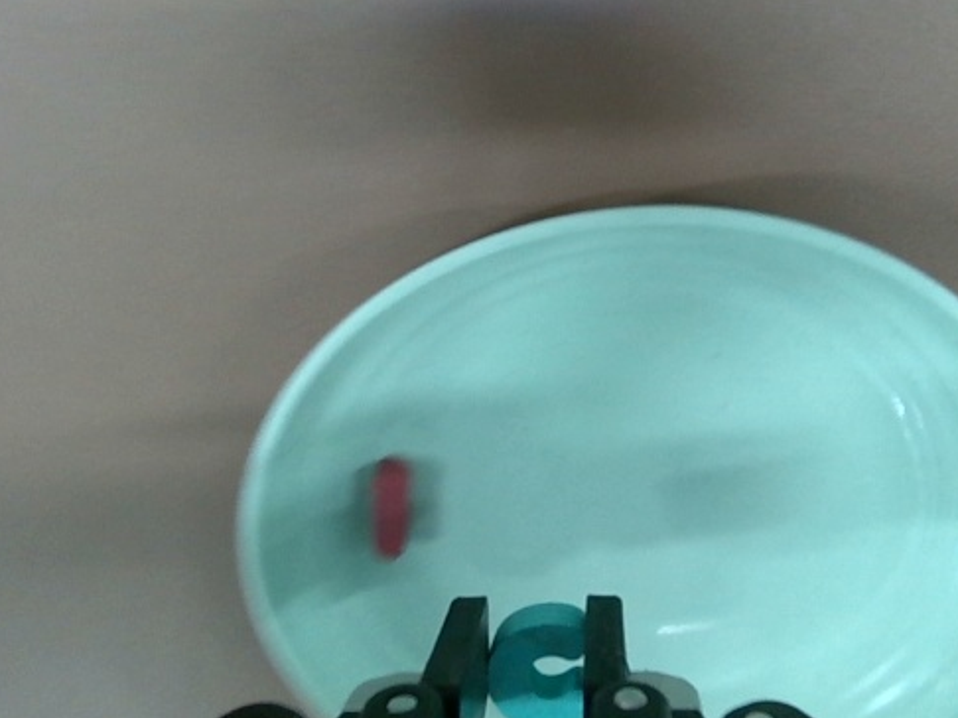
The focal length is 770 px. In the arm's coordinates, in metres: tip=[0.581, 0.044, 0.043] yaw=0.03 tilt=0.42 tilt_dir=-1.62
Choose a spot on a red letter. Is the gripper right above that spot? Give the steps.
Red letter: pixel (391, 509)
Going straight down, the gripper lands at: (533, 640)
Gap right in the image: about -0.039 m
Gap up in the image: about 0.006 m
Image right, in the arm's axes = (cos(yaw), sin(yaw)) = (cos(0.03), sin(0.03)) = (1.000, 0.030)
Image up, in the arm's axes = (-sin(yaw), cos(yaw)) = (-0.030, 1.000)
Move = gap right * image right + gap up * image up = -0.039 * (1.000, 0.030) + 0.006 * (-0.030, 1.000) = (-0.039, 0.005) m
Goal = tip + move = (0.581, 0.044) + (-0.039, 0.005) = (0.542, 0.049) m
Length of the move = sqrt((-0.039)^2 + 0.005^2) = 0.039 m
Lined up (within 0.02 m)? 0.039 >= 0.02, so no
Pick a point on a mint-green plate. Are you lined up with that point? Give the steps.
Mint-green plate: pixel (891, 365)
Going straight down, the gripper lands at: (533, 640)
Gap right in the image: about 0.082 m
Gap up in the image: about 0.044 m
Image right, in the arm's axes = (cos(yaw), sin(yaw)) = (cos(0.03), sin(0.03)) = (1.000, 0.030)
Image up, in the arm's axes = (-sin(yaw), cos(yaw)) = (-0.030, 1.000)
Move = gap right * image right + gap up * image up = 0.082 * (1.000, 0.030) + 0.044 * (-0.030, 1.000) = (0.081, 0.046) m
Goal = tip + move = (0.581, 0.044) + (0.081, 0.046) = (0.662, 0.090) m
Length of the move = sqrt(0.081^2 + 0.046^2) = 0.093 m
Lined up (within 0.02 m)? 0.093 >= 0.02, so no
